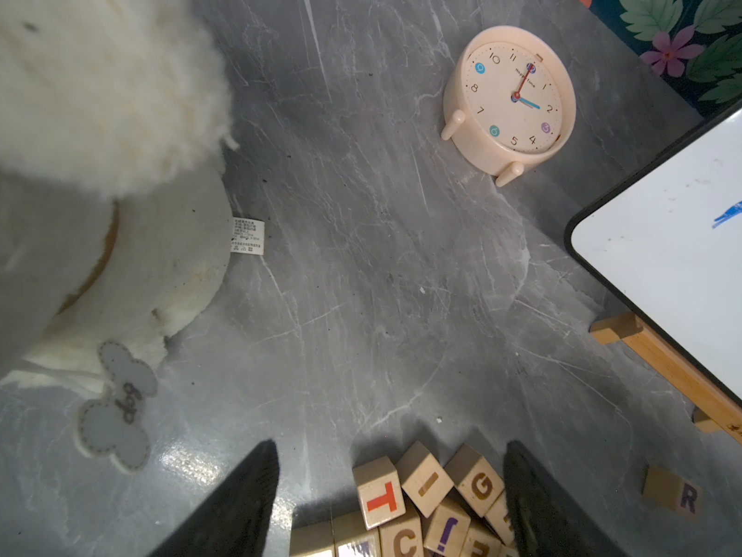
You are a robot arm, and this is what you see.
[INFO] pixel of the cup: no cup in this image
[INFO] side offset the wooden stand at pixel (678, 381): 0.247 m to the right
